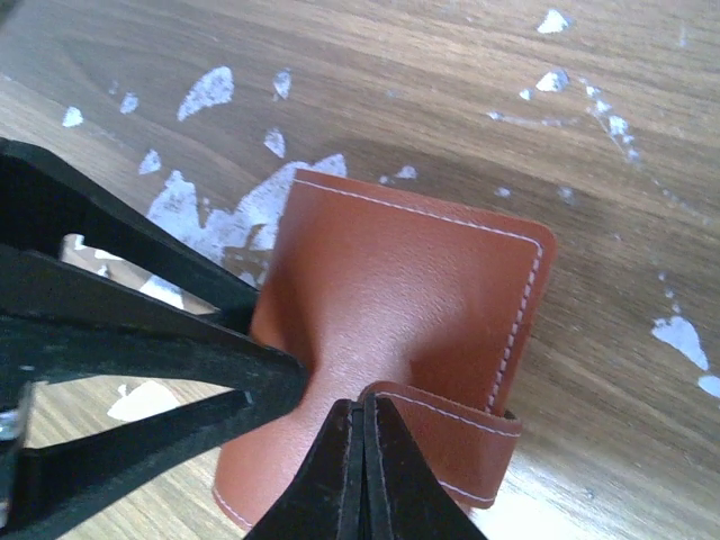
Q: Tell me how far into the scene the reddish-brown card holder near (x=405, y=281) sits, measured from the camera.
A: Roughly 4.2 in.
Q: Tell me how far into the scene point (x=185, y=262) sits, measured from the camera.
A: Roughly 4.9 in.
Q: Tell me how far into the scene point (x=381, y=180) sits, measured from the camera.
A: Roughly 5.1 in.
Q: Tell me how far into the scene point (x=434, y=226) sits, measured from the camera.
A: Roughly 4.1 in.
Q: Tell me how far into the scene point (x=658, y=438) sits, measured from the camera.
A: Roughly 4.1 in.
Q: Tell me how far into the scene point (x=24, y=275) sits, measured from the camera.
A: Roughly 2.7 in.
